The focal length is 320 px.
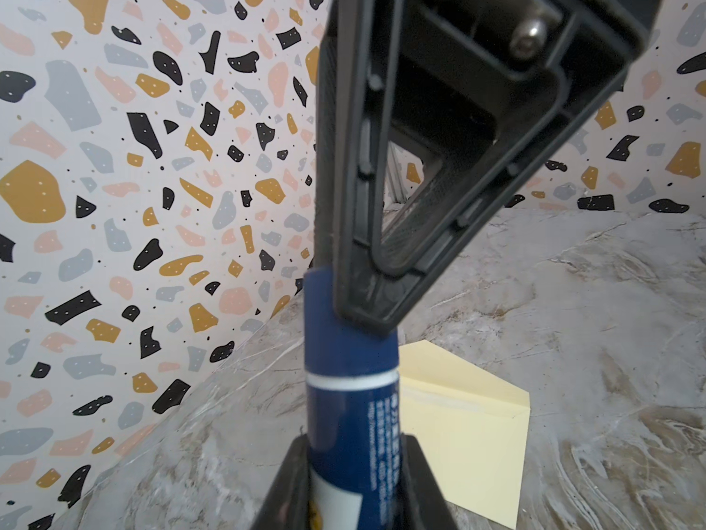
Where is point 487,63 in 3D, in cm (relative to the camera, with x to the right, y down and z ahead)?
(3.1, -4.4, 7.5)

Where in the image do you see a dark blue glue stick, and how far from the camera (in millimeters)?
[354,421], 69 millimeters

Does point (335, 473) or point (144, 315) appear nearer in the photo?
point (335, 473)

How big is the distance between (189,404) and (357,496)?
0.53 m

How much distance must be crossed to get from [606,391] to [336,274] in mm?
375

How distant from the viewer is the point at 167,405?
20.51 inches

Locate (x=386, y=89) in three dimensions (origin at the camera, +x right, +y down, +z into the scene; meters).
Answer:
(0.007, -0.034, 0.067)

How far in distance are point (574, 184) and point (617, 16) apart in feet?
2.17

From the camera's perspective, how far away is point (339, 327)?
7.3 cm

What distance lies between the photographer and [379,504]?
66 millimetres

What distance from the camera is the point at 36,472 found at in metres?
0.41

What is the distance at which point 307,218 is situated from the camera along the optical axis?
681 mm

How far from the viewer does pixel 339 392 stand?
70 millimetres

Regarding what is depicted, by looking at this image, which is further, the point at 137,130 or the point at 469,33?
the point at 137,130

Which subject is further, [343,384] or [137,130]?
[137,130]

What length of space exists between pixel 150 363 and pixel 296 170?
1.342 ft

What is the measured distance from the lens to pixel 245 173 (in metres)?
0.57

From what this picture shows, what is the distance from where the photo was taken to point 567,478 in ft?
0.87
